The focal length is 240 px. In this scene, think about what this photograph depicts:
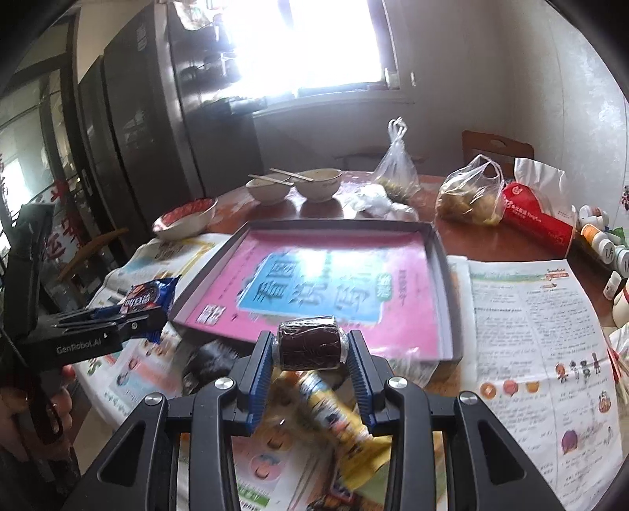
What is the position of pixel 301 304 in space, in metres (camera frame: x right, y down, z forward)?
(-0.011, 0.033, 0.271)

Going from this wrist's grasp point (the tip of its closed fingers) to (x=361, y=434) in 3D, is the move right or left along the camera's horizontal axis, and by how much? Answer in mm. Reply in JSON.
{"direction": "right", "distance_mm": 27}

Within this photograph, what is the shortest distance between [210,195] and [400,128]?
865 millimetres

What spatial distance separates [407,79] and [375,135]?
0.39m

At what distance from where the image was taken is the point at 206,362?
171 mm

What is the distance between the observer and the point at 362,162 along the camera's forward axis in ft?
3.98

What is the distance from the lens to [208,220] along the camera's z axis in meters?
0.49

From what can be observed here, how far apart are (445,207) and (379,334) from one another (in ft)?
1.04

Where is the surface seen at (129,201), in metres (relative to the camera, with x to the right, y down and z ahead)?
(-1.022, -0.413, 1.019)

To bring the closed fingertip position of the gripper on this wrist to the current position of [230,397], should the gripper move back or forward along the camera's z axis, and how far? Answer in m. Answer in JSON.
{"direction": "back", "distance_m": 0.057}

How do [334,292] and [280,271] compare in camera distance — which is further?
[280,271]

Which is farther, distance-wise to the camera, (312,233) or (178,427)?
(312,233)

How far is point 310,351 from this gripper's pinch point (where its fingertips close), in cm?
1.9

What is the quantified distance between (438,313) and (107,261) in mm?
2012

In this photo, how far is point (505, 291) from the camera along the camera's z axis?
9.52 inches

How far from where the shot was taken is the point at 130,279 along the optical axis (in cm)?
38.3

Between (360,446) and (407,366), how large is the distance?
65 millimetres

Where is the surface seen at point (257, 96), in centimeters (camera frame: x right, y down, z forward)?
(-28.2, -93.4, 98.2)

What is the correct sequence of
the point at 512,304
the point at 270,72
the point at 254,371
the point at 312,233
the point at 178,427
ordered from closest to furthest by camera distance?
the point at 178,427
the point at 254,371
the point at 512,304
the point at 312,233
the point at 270,72

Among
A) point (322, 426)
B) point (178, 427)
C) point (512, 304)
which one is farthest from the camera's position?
point (512, 304)

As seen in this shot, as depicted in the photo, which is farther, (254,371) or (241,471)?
(241,471)

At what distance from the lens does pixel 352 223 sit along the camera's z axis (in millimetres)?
358

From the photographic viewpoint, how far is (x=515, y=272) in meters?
0.26

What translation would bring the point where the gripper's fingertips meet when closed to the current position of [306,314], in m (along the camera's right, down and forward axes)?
(-0.007, 0.006, 0.129)

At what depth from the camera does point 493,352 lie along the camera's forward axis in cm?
18.6

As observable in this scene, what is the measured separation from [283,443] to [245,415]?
5.17 inches

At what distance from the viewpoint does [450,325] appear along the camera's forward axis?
7.86 inches
